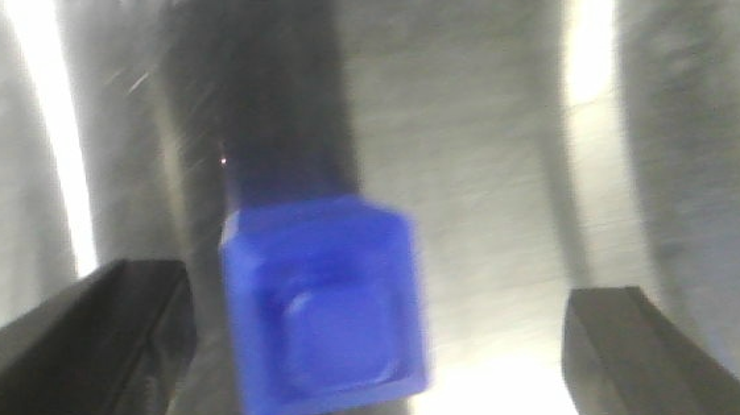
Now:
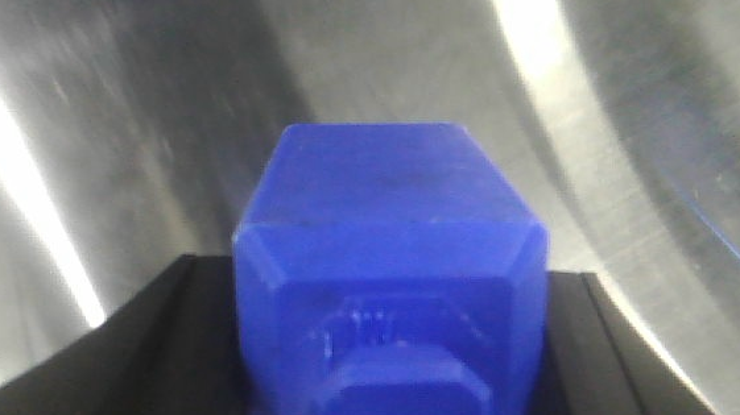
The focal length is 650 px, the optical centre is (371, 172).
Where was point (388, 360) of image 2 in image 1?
moved
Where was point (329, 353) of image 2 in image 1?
moved
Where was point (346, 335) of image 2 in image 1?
moved
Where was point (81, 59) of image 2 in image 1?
[123, 25]
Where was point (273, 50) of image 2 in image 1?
[337, 76]
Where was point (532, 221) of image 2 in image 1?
moved
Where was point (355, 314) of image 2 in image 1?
moved
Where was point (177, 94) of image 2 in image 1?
[217, 93]
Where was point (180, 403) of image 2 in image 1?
on the gripper
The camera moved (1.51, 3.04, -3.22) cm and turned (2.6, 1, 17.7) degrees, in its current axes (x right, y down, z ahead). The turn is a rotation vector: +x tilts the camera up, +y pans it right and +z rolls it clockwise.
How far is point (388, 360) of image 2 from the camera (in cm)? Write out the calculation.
In image 1: it moved, so can't triangulate
Estimated depth ≈ 7.9 cm
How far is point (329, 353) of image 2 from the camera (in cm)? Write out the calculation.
In image 1: it moved, so can't triangulate
Estimated depth ≈ 8.1 cm
